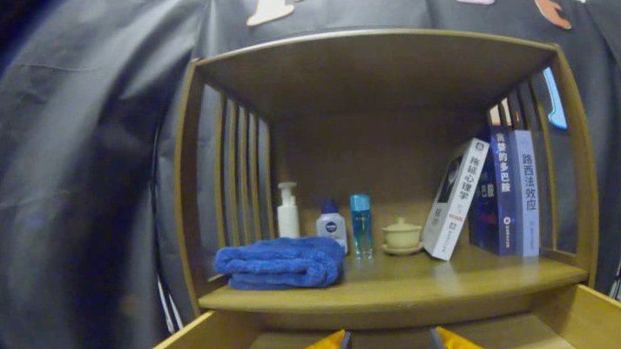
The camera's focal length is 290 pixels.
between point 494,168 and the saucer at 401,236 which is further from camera The saucer at 401,236
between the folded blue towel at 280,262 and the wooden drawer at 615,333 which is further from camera The folded blue towel
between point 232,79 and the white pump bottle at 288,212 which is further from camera The white pump bottle at 288,212
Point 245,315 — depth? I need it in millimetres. 396 mm
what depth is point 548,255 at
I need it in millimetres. 320 mm
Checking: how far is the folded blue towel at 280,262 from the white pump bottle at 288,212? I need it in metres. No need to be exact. 0.24 m
